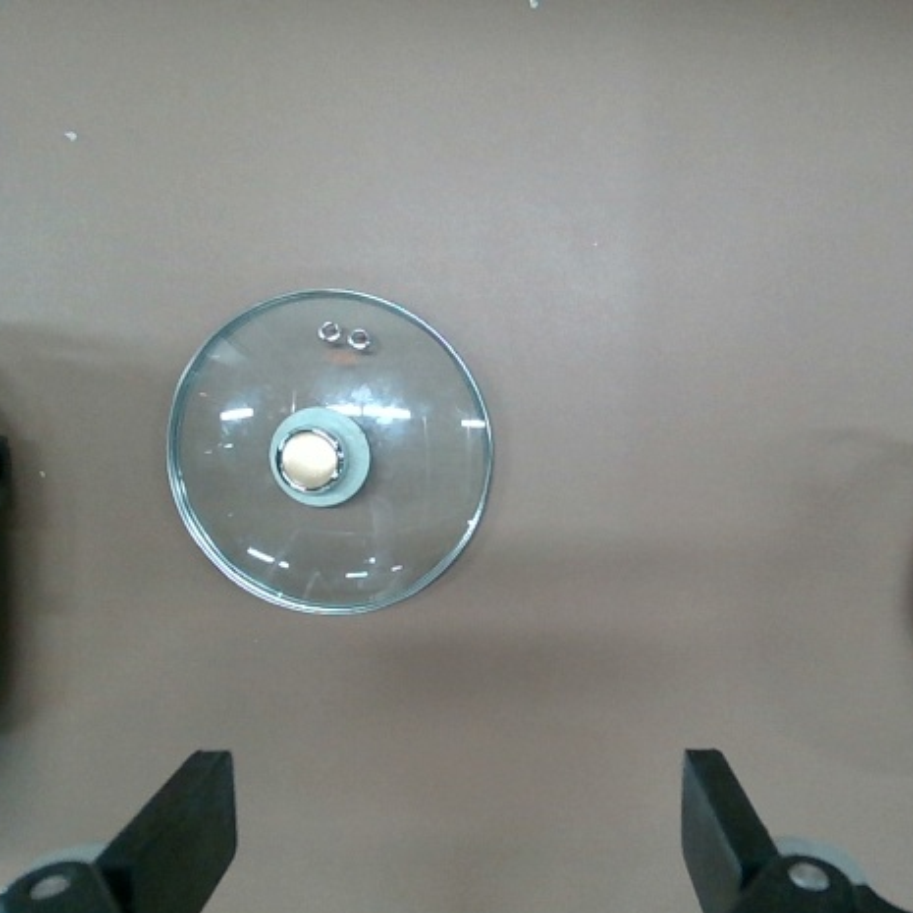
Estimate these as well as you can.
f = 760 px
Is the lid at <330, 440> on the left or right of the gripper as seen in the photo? For the lid at <330, 440>, it's left.
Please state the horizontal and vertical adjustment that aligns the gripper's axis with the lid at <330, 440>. Move the gripper 10.8 centimetres left and 5.8 centimetres up.
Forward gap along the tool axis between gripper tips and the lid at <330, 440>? That'd be 34.7 centimetres.
